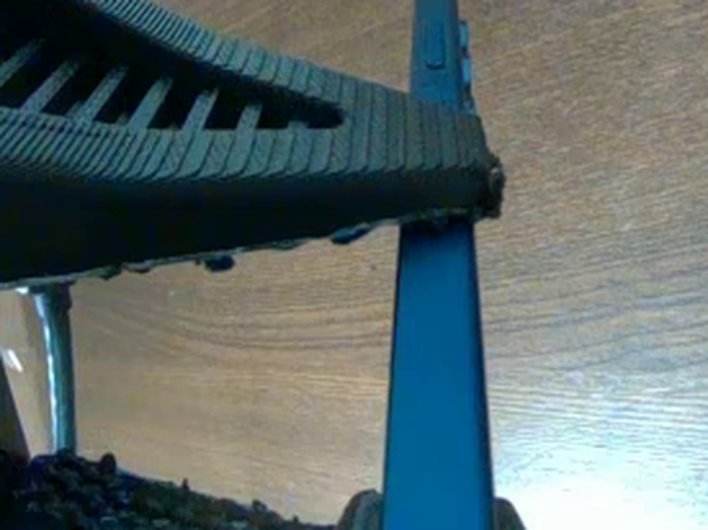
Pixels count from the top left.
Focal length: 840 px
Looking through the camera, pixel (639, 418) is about 10.9 in away.
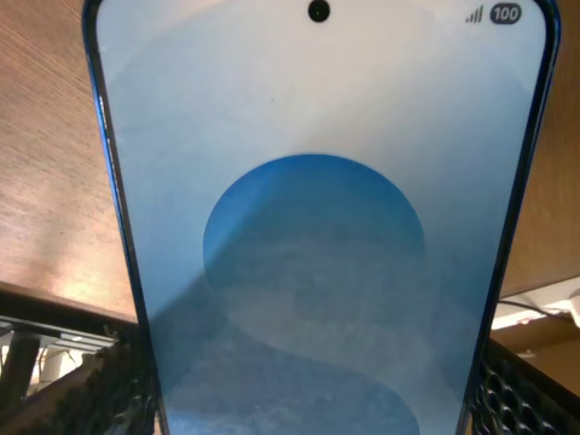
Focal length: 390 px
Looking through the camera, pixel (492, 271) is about 2.9 in away.
